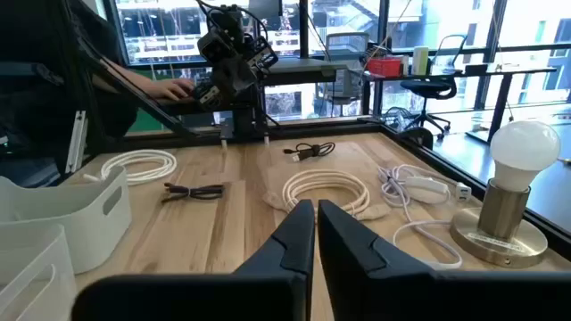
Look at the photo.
In a sideways sweep starting at the far left edge of the camera view, does the gripper line up with the lamp after or before its current spot?
Answer:
After
Scanning the photo bottom row first and moving up, which gets encountered later, the white bulb or the lamp?
Answer:
The white bulb
Zoomed in at the bottom of this image and scrolling up, which of the white bulb or the lamp comes into view first?
Answer:
The lamp
If one sentence says the white handled bin at <87, 208> is not left of centre and another says the white handled bin at <87, 208> is not right of centre, which sentence is wrong, the first or the second?
Answer:
The first
Suppose the picture is rotated 270 degrees clockwise. Is the white bulb then in the bottom or top half?
Answer:
Top
